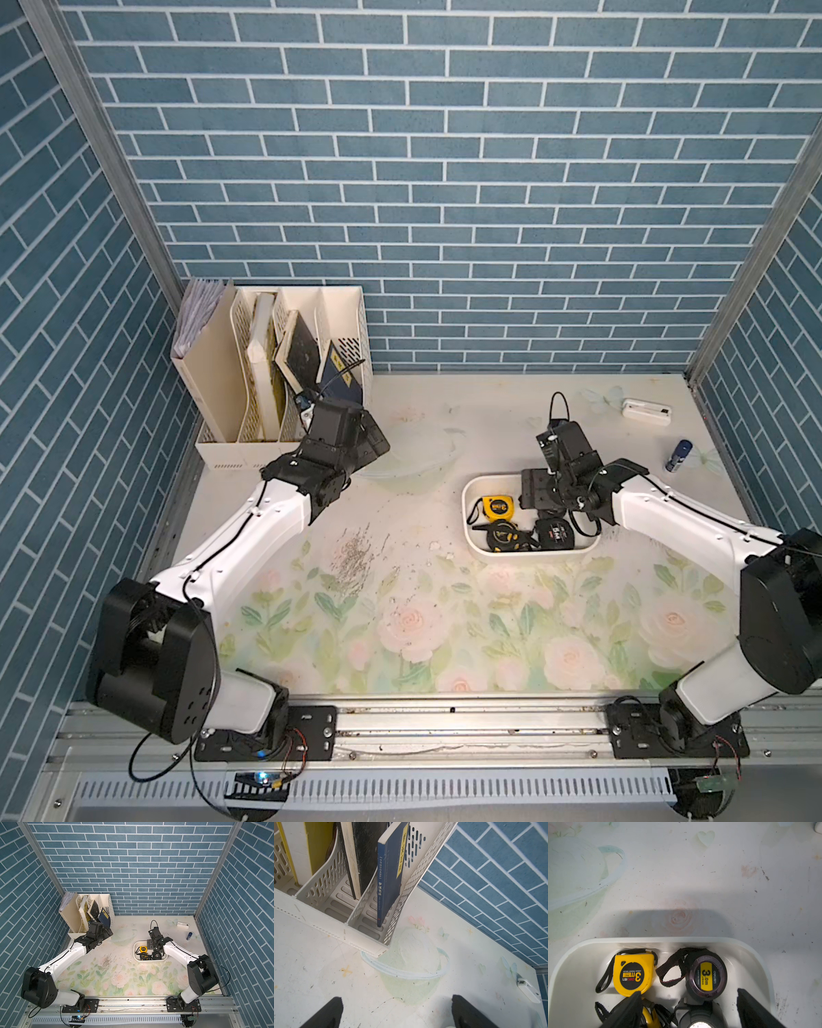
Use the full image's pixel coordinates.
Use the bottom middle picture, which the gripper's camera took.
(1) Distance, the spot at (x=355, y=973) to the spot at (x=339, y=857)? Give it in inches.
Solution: My estimate is 9.2 inches.
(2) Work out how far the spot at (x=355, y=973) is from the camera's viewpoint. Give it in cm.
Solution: Looks like 23.3 centimetres.
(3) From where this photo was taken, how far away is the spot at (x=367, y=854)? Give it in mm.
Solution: It's 227 millimetres away.
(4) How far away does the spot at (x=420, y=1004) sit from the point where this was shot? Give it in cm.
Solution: It's 28.5 centimetres away.
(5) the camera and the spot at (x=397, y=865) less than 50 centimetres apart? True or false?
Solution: True
